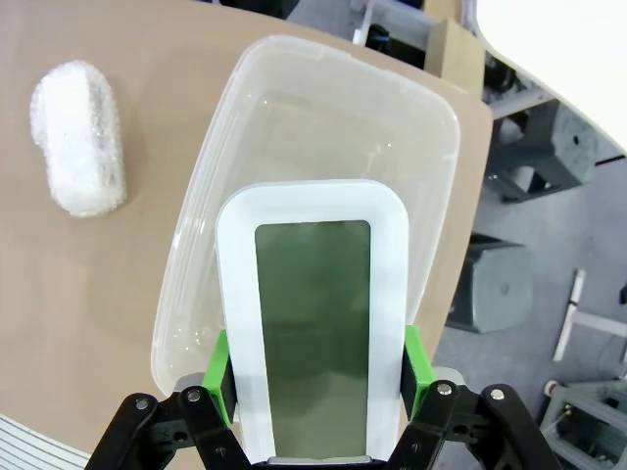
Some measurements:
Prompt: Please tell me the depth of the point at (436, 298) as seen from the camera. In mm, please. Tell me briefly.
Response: About 420 mm.

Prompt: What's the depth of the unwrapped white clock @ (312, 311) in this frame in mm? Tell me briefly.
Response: The camera is 116 mm from the unwrapped white clock @ (312, 311).

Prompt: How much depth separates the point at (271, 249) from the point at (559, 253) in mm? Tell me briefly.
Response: That's about 1445 mm.

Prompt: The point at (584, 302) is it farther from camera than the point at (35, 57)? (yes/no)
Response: Yes

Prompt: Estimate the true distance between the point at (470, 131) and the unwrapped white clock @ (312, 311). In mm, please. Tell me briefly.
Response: About 398 mm, straight-line.

